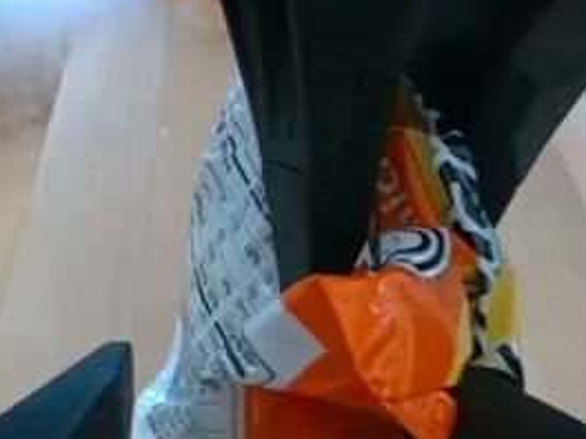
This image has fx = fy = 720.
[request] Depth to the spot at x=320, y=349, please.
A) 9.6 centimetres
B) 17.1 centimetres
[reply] A
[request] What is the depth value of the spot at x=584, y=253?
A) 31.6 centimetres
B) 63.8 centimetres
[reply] A
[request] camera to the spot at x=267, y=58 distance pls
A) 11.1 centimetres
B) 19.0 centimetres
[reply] A
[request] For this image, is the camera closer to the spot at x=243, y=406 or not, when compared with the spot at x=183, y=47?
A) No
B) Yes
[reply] B
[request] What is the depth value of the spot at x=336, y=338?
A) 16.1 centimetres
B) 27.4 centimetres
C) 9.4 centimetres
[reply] C
